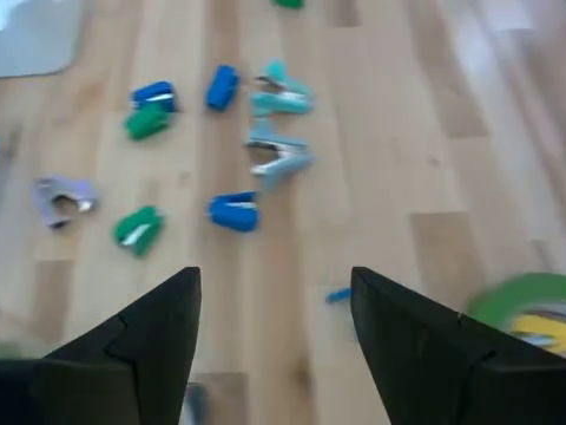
In this shot, the vertical image direction of the blue claw-shaped stapler remover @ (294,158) with respect to the green tape roll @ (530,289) is up.
To avoid the blue claw-shaped stapler remover, the gripper should sidestep left.
In image coordinates, the gripper lies on the following side of the green tape roll: left.
